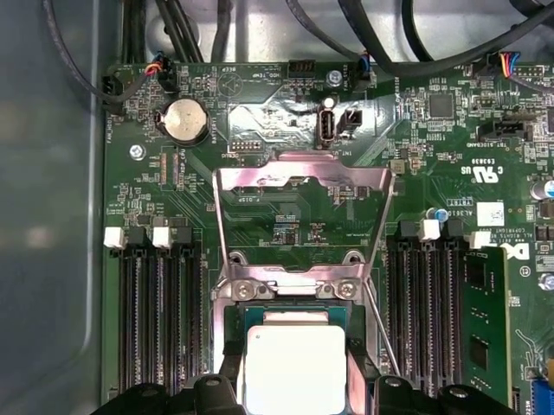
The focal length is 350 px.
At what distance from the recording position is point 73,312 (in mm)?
142

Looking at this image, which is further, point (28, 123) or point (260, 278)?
point (260, 278)

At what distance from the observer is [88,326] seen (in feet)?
0.499

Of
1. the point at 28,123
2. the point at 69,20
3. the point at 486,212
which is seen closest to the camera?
the point at 28,123

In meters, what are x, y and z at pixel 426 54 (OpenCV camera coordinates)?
(0.075, -0.078, 0.170)

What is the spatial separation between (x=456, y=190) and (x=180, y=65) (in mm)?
146

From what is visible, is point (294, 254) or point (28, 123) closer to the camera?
point (28, 123)

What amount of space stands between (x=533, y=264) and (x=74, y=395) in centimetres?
21.4

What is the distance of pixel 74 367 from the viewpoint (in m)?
0.142

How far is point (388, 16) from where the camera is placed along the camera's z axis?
18.1cm

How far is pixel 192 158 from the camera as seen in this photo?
0.537 ft

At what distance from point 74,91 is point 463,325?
0.655 ft

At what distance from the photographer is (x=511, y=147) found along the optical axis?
0.541 ft

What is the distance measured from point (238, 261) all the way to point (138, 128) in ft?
0.262

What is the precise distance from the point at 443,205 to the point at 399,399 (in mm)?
98

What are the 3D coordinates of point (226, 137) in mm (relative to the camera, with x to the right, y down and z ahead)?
(-23, -35, 164)

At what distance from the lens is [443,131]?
16.5cm

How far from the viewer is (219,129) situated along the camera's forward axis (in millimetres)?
165

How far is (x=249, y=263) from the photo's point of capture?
16.1 cm

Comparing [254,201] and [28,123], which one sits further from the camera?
[254,201]

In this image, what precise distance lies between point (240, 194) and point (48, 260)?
81 mm

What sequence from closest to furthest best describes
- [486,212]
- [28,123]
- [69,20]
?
1. [28,123]
2. [69,20]
3. [486,212]

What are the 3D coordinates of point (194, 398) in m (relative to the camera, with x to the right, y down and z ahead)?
(-0.023, 0.054, 0.098)
